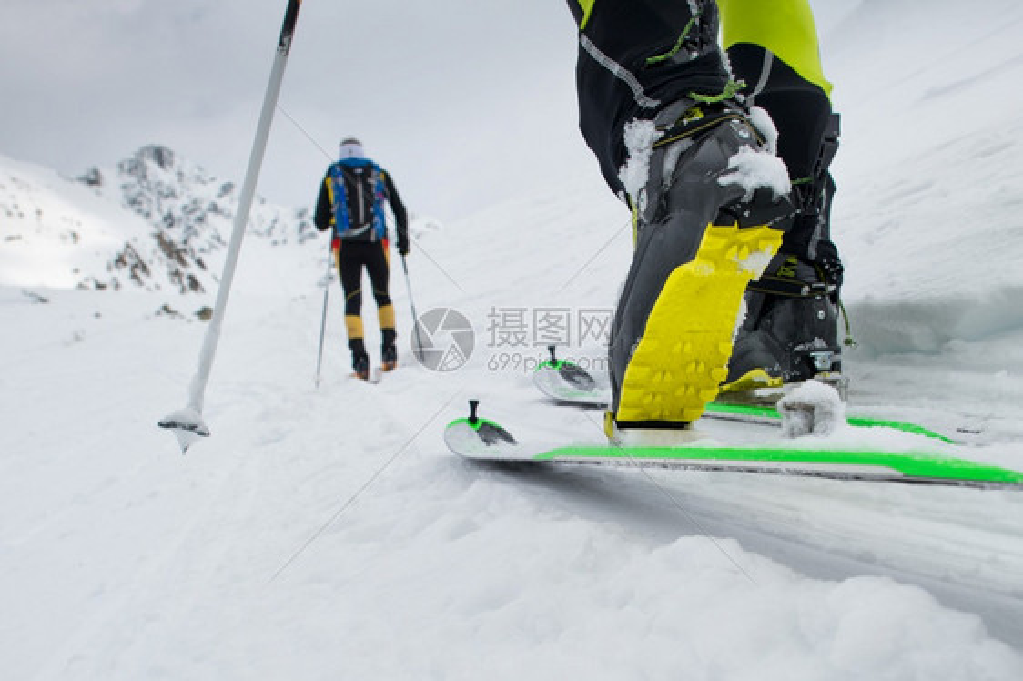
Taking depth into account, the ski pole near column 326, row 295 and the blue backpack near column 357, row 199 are 0.84 m apart.
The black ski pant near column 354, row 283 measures 0.33 m across.
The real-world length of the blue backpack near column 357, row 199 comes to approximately 0.58 m.
